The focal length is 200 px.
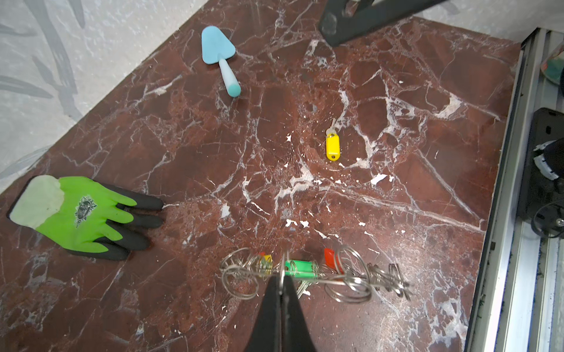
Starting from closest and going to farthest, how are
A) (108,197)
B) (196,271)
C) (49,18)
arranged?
(196,271), (108,197), (49,18)

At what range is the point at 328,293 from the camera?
0.254 metres

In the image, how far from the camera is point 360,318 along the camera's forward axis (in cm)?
24.4

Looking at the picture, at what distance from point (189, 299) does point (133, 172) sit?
223 millimetres

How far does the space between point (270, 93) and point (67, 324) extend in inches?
17.58

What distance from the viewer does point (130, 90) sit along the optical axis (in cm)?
42.2

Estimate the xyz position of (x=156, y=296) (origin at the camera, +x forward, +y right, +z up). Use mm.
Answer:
(269, -169, -154)

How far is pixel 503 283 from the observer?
0.249m

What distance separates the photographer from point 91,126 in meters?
0.391

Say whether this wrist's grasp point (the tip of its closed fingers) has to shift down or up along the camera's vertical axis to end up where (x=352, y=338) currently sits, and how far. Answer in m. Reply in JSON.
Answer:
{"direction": "down", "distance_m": 0.133}

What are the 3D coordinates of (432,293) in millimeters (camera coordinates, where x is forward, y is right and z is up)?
(249, 191, -139)

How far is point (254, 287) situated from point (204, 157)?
0.694 feet

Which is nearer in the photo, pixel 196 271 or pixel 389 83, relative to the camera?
pixel 196 271

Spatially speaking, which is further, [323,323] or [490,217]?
[490,217]

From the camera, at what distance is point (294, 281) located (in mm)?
255

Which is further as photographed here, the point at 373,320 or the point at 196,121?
the point at 196,121

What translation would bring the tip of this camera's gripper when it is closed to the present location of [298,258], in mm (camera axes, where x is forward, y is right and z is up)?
(181, 26, -58)

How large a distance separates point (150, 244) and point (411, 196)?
39.7 cm

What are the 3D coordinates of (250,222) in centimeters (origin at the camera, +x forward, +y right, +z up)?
(29.8, -4.6, -6.7)

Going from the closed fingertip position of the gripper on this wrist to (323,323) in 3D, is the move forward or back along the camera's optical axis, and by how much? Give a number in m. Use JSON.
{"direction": "forward", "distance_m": 0.150}

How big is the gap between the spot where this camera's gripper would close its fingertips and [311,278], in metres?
0.181

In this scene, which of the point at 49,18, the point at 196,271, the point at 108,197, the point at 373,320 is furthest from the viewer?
the point at 49,18

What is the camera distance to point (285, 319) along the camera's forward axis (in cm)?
6.8

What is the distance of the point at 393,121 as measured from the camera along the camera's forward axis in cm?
34.8

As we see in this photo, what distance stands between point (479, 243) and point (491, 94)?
0.866ft

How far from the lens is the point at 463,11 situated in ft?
1.453

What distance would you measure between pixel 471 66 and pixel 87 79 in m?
0.768
